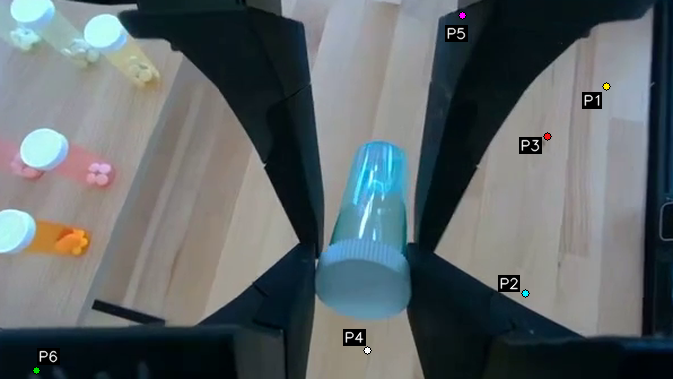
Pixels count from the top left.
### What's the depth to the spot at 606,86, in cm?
About 47.9 cm.

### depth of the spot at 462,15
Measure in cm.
About 8.2 cm.

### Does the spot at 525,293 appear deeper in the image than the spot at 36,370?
Yes.

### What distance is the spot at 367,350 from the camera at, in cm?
About 39.4 cm.

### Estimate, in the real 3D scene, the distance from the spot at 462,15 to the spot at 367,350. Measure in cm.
About 37.8 cm.

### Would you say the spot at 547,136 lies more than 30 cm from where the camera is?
Yes.

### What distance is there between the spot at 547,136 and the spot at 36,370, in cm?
About 51.9 cm.

